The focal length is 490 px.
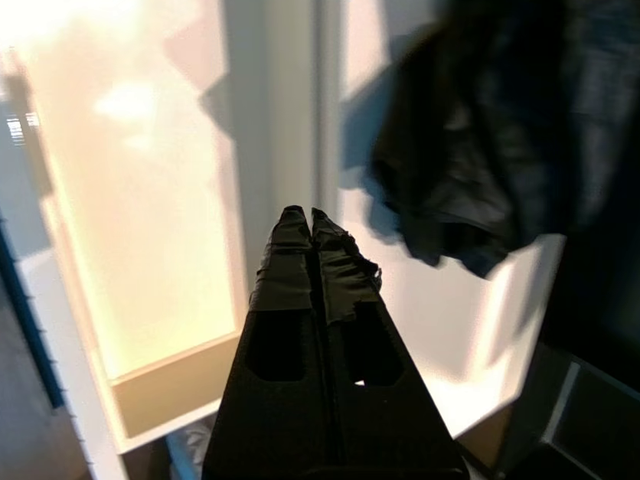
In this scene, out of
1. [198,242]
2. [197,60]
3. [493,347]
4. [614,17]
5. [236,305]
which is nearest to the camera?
[614,17]

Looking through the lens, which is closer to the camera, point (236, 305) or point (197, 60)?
point (197, 60)

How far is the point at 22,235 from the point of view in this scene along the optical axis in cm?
21.1

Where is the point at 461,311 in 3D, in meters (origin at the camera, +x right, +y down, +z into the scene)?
(0.124, 0.064, 0.456)

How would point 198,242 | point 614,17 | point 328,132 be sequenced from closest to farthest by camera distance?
point 614,17, point 328,132, point 198,242

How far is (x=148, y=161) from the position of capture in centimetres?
35.6

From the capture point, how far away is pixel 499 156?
27.9 centimetres

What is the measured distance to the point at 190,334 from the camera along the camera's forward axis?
446mm

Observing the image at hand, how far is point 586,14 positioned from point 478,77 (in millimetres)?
53

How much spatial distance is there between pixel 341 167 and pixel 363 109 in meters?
0.035

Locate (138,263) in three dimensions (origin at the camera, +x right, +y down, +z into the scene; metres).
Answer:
(-0.147, 0.019, 0.384)

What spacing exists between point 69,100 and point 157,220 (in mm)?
110

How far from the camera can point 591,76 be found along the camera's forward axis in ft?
0.812

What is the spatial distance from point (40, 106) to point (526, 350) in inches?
21.09

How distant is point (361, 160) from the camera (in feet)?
1.020

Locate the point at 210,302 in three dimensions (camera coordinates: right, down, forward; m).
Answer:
(-0.101, 0.057, 0.444)

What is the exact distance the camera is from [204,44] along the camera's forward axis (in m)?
0.344

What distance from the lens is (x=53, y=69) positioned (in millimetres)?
295

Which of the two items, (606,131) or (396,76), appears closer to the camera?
(606,131)

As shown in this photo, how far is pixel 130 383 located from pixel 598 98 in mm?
395

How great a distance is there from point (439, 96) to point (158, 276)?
256 millimetres

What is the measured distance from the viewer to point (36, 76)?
291 mm

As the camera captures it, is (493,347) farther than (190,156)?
Yes
